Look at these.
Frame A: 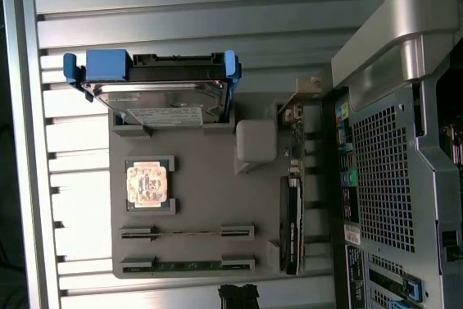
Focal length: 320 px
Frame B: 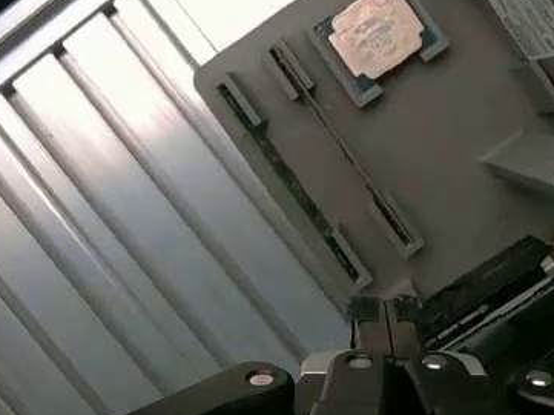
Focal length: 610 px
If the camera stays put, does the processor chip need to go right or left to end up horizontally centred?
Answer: left
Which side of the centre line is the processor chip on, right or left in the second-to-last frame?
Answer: left
